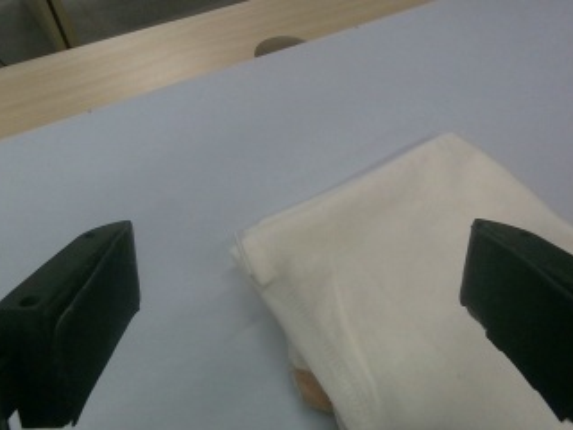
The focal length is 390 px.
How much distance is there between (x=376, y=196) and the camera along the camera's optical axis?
20.1 centimetres

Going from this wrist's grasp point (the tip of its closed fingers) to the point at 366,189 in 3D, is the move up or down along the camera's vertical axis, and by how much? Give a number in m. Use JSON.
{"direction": "up", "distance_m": 0.021}

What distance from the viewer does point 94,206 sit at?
0.598 ft

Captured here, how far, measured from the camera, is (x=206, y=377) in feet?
0.481

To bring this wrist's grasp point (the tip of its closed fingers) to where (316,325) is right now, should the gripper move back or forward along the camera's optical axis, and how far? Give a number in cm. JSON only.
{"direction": "forward", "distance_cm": 4.8}

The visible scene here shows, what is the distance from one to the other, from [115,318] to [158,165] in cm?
13.2

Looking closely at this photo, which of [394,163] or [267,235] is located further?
[394,163]

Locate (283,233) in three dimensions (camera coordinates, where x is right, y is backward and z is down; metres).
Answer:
(-0.002, -0.184, 0.009)

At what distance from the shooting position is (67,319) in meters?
0.064

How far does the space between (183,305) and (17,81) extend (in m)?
0.215

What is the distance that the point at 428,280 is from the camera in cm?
17.9

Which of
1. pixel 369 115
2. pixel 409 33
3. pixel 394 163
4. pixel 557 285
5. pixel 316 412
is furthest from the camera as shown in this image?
pixel 409 33

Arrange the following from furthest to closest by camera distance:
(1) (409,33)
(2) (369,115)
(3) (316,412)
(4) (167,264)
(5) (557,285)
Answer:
(1) (409,33)
(2) (369,115)
(4) (167,264)
(3) (316,412)
(5) (557,285)

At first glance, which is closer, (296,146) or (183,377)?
(183,377)

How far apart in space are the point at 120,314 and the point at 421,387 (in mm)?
121

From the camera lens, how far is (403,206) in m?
0.199

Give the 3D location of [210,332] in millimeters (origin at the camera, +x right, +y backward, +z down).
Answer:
(-31, -156, 48)

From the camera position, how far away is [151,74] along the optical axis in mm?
269

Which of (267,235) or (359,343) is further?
(267,235)

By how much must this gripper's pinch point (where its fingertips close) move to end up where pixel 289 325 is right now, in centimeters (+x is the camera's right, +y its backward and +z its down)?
(-0.1, -4.6, 3.8)

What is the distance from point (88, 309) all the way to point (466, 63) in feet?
0.929

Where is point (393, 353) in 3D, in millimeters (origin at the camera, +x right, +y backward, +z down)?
(42, -159, 56)

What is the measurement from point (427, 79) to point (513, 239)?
0.677ft

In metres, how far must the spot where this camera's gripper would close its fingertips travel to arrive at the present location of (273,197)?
0.084

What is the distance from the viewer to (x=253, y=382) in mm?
148

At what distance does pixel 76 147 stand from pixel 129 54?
0.376ft

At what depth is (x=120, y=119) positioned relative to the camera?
8.48 inches
